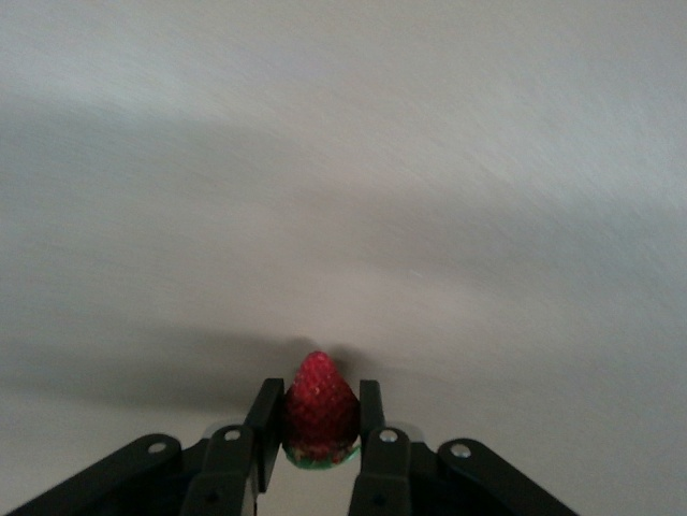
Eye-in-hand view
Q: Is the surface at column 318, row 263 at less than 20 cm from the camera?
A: Yes
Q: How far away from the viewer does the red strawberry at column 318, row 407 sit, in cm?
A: 14.3 cm
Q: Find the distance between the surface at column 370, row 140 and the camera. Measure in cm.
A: 14.6 cm
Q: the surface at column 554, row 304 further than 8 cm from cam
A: Yes
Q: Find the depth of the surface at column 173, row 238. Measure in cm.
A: 15.4 cm
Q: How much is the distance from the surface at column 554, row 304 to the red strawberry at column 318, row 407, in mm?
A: 98 mm
